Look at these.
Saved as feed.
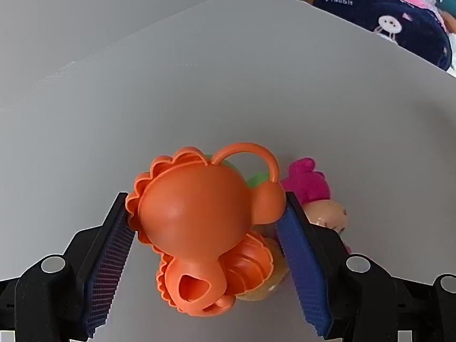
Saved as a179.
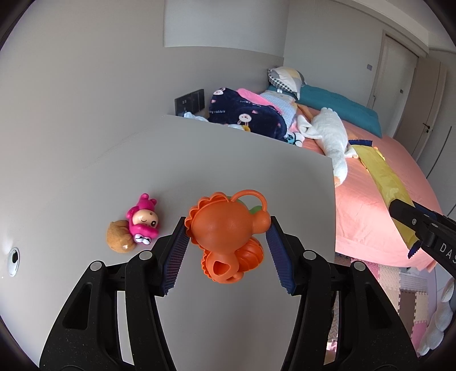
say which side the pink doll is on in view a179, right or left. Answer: left
